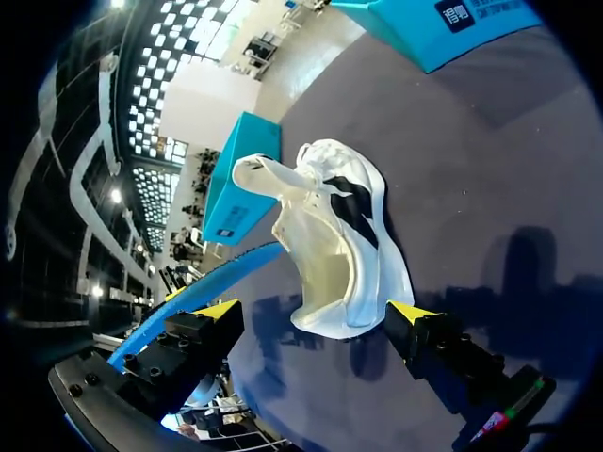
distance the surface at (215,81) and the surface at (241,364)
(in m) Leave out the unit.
6.171
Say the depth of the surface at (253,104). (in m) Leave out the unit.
4.545
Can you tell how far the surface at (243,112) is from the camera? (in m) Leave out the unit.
0.500
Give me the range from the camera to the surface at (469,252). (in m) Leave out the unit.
0.149
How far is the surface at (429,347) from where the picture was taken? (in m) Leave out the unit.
0.057
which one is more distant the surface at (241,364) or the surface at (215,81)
surface at (215,81)
